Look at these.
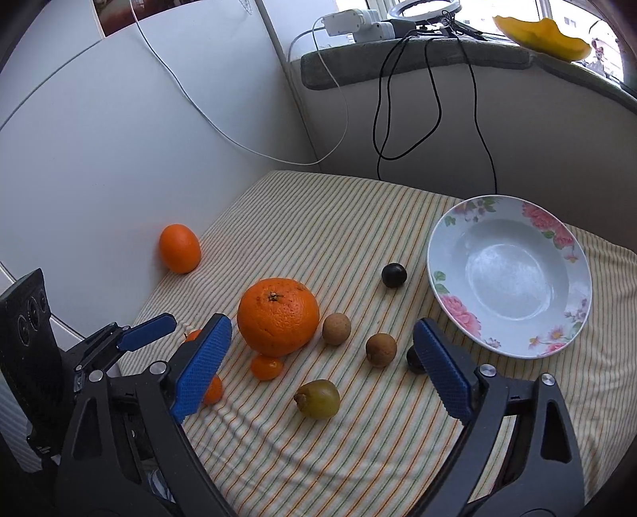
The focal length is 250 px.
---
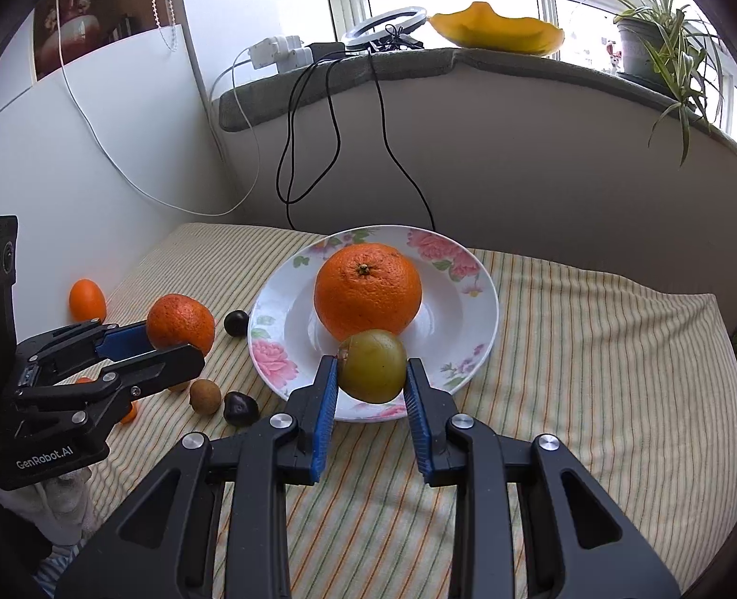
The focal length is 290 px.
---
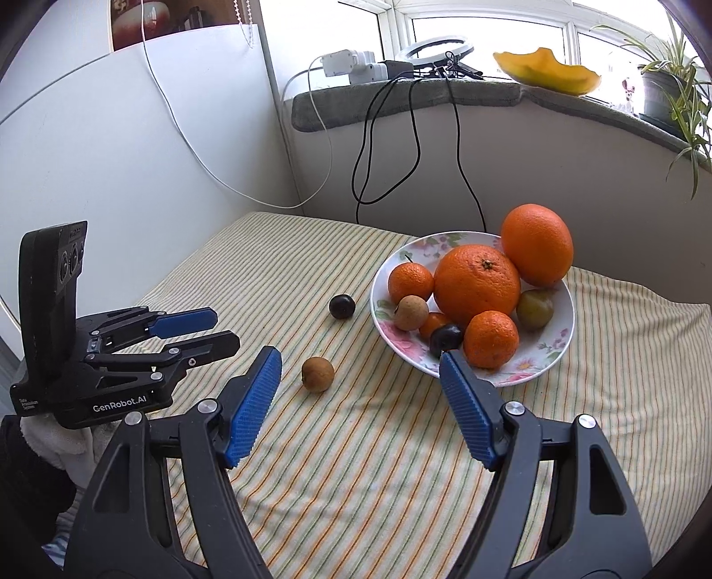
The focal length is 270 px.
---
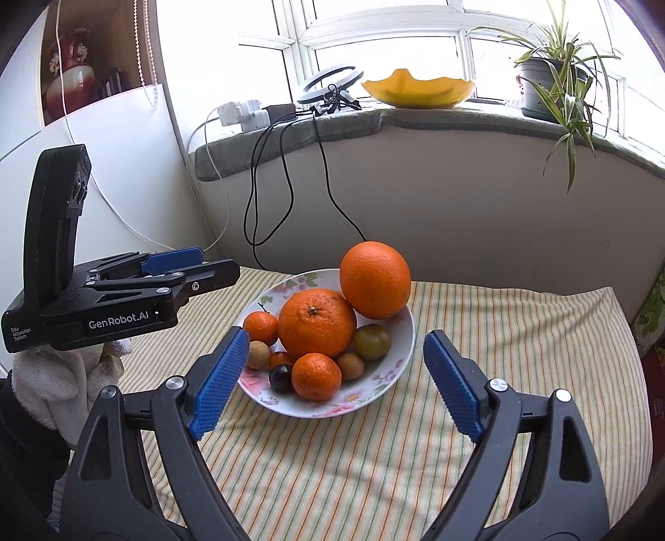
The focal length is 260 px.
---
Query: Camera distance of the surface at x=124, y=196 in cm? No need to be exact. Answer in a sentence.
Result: The surface at x=124, y=196 appears at a camera distance of 37 cm.
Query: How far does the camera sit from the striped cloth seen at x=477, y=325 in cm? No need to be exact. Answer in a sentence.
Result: The estimated depth of the striped cloth seen at x=477, y=325 from the camera is 23 cm.
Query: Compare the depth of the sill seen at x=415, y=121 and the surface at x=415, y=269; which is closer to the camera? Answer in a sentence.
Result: Depth-wise, of the sill seen at x=415, y=121 and the surface at x=415, y=269, the nearer is the sill seen at x=415, y=121.
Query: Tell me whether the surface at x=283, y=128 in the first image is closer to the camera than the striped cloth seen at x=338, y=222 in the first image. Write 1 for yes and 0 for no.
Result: 0
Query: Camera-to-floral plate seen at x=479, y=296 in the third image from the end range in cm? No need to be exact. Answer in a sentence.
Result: As far as I can tell, the floral plate seen at x=479, y=296 in the third image from the end is 19 cm from the camera.
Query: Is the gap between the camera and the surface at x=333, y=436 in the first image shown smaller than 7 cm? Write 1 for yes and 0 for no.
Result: 0
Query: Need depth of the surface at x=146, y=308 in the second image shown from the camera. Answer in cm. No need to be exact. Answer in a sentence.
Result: The surface at x=146, y=308 in the second image shown sits 29 cm from the camera.
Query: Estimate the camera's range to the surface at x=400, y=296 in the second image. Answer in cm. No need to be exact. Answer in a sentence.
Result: The camera is separated from the surface at x=400, y=296 in the second image by 17 cm.
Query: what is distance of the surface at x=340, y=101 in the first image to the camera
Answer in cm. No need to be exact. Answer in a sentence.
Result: The surface at x=340, y=101 in the first image lies at roughly 41 cm from the camera.
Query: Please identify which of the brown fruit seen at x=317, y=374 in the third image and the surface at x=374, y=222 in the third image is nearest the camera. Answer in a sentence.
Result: Depth-wise, of the brown fruit seen at x=317, y=374 in the third image and the surface at x=374, y=222 in the third image, the nearer is the brown fruit seen at x=317, y=374 in the third image.
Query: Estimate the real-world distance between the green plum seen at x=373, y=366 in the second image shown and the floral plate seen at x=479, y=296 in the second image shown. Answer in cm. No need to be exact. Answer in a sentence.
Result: The 3D distance between the green plum seen at x=373, y=366 in the second image shown and the floral plate seen at x=479, y=296 in the second image shown comes to 12 cm.
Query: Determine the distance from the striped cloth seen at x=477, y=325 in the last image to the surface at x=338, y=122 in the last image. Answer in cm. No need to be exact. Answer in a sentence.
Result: The striped cloth seen at x=477, y=325 in the last image and the surface at x=338, y=122 in the last image sit about 34 cm from each other.
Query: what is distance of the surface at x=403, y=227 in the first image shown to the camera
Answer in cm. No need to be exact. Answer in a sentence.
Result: From the lens, the surface at x=403, y=227 in the first image shown is about 27 cm away.
